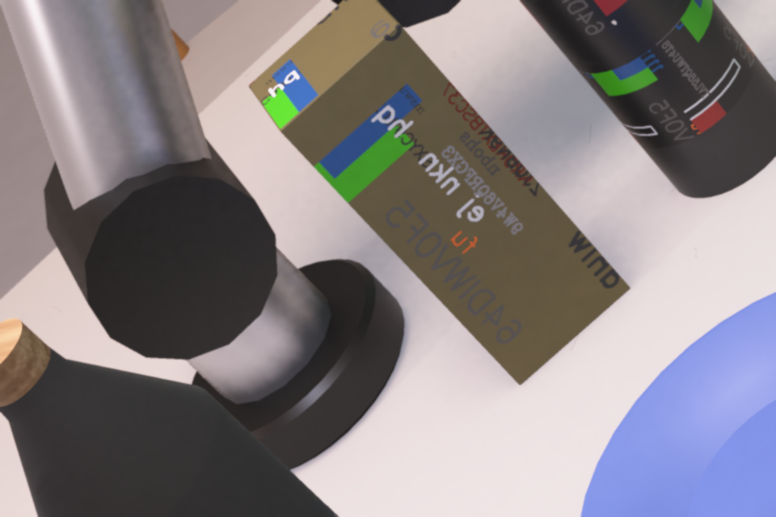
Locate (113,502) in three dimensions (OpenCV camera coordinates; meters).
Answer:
(-0.103, 0.092, 0.857)

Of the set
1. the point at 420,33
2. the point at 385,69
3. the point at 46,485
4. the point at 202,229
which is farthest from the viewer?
the point at 420,33

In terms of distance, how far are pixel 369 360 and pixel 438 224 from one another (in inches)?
5.77

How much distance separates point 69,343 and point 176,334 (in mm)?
358

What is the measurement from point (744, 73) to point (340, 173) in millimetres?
218

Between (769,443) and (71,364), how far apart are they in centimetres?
33.6

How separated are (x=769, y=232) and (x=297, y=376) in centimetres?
28.3

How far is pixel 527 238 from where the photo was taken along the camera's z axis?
115.6 centimetres

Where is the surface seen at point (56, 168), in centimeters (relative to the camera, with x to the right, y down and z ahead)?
(-18.5, -5.0, 127.7)

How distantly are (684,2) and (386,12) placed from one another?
152 millimetres

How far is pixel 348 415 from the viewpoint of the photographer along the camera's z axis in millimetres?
1257

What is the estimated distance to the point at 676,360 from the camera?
3.537 ft

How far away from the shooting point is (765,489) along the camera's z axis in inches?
39.80

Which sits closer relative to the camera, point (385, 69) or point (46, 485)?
point (46, 485)

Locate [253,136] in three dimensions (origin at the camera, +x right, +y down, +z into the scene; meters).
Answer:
(-0.094, -0.085, 1.597)

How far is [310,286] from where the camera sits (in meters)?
1.292

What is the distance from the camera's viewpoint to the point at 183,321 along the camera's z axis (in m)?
1.217

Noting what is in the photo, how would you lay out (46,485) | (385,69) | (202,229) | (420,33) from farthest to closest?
(420,33), (202,229), (385,69), (46,485)

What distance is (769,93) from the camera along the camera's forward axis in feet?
3.872

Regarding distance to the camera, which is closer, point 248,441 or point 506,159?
point 248,441

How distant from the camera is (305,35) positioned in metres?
1.147

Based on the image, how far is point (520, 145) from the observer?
135.5cm
